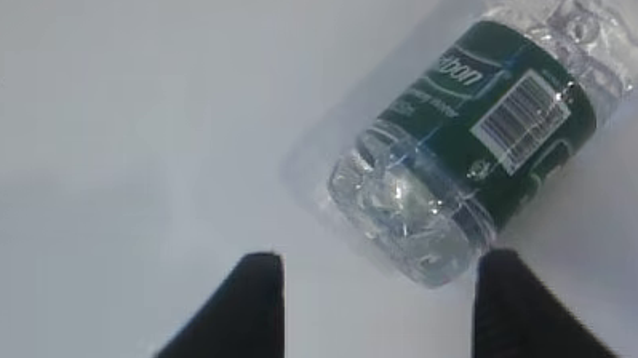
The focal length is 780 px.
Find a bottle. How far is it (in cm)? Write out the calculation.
Location: (475, 136)
Edge pixels: (480, 19), (592, 131)
Span in the image = sqrt((592 - 480)^2 + (131 - 19)^2) = 158 px
Physical span: about 5.6 cm
Depth = focal length * physical span / span in the image = 780 * 5.6 / 158 = 27.6 cm
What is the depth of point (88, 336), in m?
0.29
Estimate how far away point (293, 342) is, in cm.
29.3
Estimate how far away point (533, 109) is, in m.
0.26
